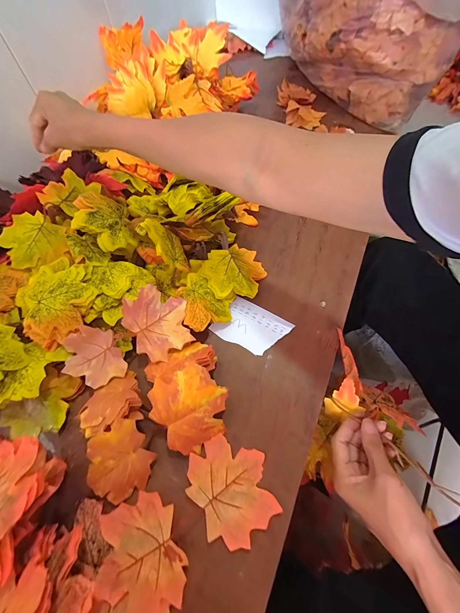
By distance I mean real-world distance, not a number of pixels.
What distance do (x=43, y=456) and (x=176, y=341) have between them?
190mm

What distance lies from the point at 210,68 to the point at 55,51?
39.1cm

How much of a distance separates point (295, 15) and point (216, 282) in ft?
2.30

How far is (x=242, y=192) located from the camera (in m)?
0.28

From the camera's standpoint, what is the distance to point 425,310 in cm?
40.9

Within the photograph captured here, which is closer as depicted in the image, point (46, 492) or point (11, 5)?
point (46, 492)

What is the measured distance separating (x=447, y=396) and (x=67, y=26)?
1042 mm

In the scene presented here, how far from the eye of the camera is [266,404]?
31.1 centimetres

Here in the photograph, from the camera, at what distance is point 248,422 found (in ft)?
1.00

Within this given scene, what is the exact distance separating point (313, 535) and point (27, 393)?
2.046ft

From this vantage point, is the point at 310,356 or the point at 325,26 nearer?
the point at 310,356

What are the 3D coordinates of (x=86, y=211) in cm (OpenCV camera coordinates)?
(-19.7, -13.1, 36.6)

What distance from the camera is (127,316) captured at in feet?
1.11

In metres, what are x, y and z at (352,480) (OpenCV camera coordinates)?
(0.124, 0.177, 0.271)

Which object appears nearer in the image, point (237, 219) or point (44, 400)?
point (44, 400)

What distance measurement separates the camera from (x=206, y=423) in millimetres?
288

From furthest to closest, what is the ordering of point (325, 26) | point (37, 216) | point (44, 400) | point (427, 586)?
point (325, 26), point (37, 216), point (44, 400), point (427, 586)

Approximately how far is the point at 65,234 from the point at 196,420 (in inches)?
12.82

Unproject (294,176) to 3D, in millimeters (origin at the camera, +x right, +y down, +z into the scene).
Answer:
(55, -112, 229)

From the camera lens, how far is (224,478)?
279 millimetres

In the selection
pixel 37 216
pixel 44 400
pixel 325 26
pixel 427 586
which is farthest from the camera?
pixel 325 26

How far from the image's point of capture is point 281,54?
77.0cm

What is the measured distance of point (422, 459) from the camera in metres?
0.73
